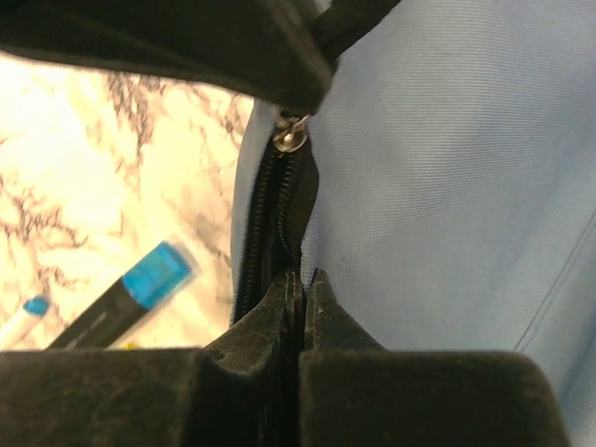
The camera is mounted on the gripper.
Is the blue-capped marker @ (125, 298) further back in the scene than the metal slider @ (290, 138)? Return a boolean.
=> True
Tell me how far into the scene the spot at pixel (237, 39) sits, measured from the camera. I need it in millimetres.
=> Estimated at 89 millimetres.
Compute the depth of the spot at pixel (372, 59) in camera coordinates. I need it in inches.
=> 6.7 inches, roughly.
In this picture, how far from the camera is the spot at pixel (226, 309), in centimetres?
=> About 25.0 centimetres.
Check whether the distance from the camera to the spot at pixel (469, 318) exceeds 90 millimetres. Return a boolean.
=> True
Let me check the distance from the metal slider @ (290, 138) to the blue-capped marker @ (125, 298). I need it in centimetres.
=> Around 17.8 centimetres, point to point.
